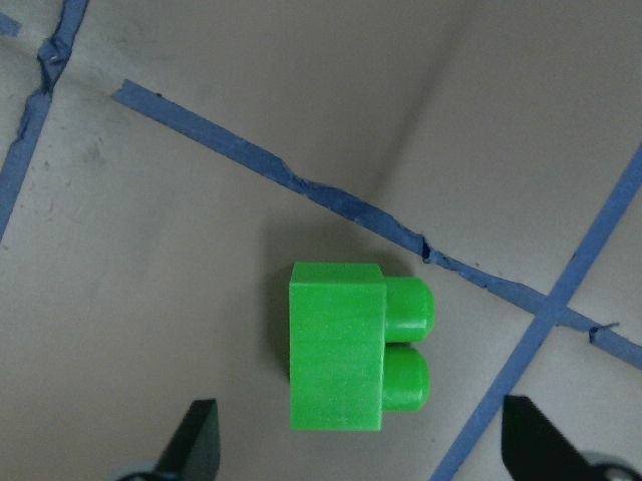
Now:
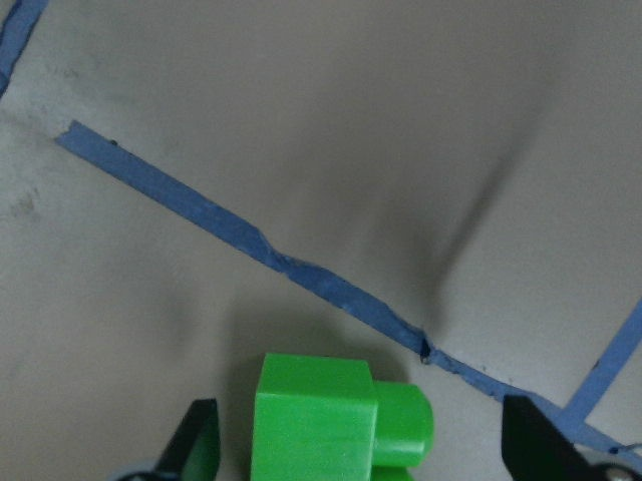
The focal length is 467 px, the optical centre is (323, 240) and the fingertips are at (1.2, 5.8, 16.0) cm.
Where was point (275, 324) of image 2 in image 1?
[300, 237]
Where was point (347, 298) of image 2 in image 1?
[358, 212]
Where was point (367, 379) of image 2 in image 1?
[378, 274]
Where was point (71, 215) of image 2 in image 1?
[130, 158]
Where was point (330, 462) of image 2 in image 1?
[351, 335]
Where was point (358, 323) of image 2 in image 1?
[368, 232]
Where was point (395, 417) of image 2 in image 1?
[402, 302]
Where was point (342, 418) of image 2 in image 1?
[359, 300]
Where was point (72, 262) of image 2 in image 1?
[133, 196]
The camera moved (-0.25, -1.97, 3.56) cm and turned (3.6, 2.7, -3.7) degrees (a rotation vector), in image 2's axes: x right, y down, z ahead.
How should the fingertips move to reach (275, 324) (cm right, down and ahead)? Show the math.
Same point in image 1: (300, 237)
Lens distortion: small
Corrected for the turn = (300, 237) rotated by (-3.6, -2.7, 3.7) degrees = (277, 264)
Shift in y = 264 - 324 = -60 px
Pixels from centre = 264 - 240 = 24 px
Depth = (focal length × move down - pixels from centre × move ahead) / shift = (467 × (-1.97) - 24 × 3.56) / (-60) = (-919.99 - 85.44) / (-60) = -1005.43 / (-60) = 16.8 cm
Right of the camera = (x - centre x) × depth / focal length = (275 - 323) × 16.8 / 467 = -1.7 cm
Down from the camera = (y - centre y) × depth / focal length = (324 - 240) × 16.8 / 467 = 3.0 cm
Offset = (right, down, depth) - fingertips = (-1.7, 3.0, 16.8) - (1.2, 5.8, 16.0) = (-2.9, -2.8, 0.8) cm
Is that point where the fingertips would close? no
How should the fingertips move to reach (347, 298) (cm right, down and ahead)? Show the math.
Same point in image 1: (358, 212)
Lens distortion: small
Corrected for the turn = (358, 212) rotated by (-3.6, -2.7, 3.7) degrees = (337, 243)
Shift in y = 243 - 298 = -55 px
Pixels from centre = 243 - 240 = 3 px
Depth = (focal length × move down - pixels from centre × move ahead) / shift = (467 × (-1.97) - 3 × 3.56) / (-55) = (-919.99 - 10.68) / (-55) = -930.67 / (-55) = 16.9 cm
Right of the camera = (x - centre x) × depth / focal length = (347 - 323) × 16.9 / 467 = 0.9 cm
Down from the camera = (y - centre y) × depth / focal length = (298 - 240) × 16.9 / 467 = 2.1 cm
Offset = (right, down, depth) - fingertips = (0.9, 2.1, 16.9) - (1.2, 5.8, 16.0) = (-0.3, -3.7, 0.9) cm
Is that point where the fingertips would close? no
